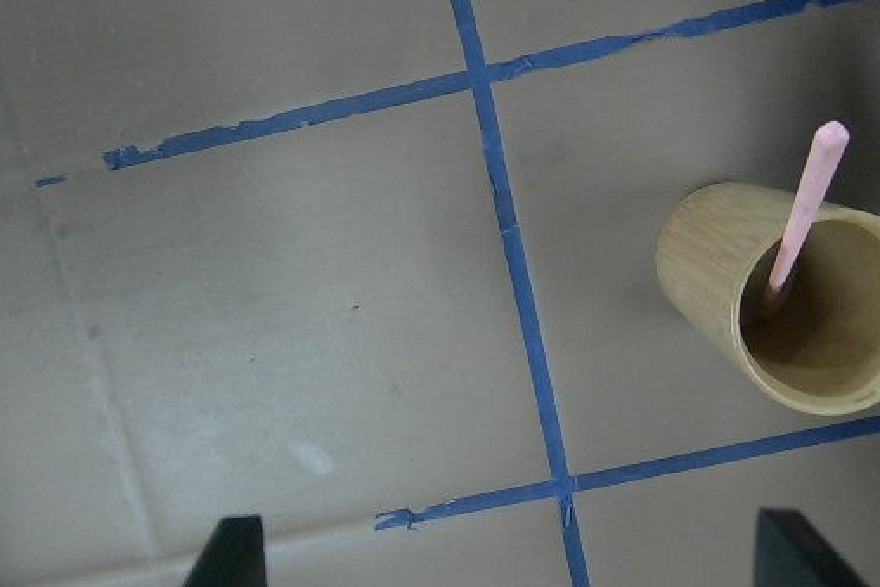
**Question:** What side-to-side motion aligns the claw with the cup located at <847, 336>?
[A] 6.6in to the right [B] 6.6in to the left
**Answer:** [A]

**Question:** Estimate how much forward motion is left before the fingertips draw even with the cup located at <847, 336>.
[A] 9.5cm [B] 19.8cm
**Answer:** [B]

